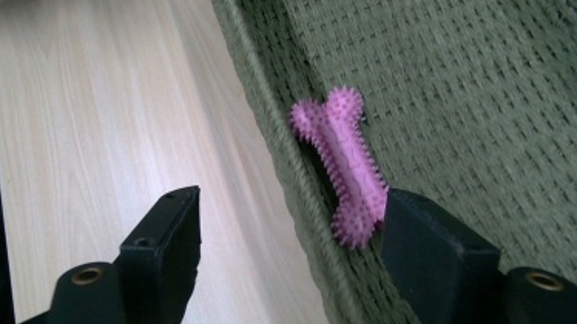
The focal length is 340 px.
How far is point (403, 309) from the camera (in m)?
0.231
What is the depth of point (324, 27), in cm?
30.3
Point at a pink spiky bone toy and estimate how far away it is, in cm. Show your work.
Position in the image: (341, 165)
Edges: (323, 102), (371, 233)
Apparent size = √((371 - 323)² + (233 - 102)²) = 140 px
Real size ≈ 10.1 cm
Depth = focal length · real size / apparent size = 340 · 10.1 / 140 = 24.5 cm
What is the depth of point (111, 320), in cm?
5.5
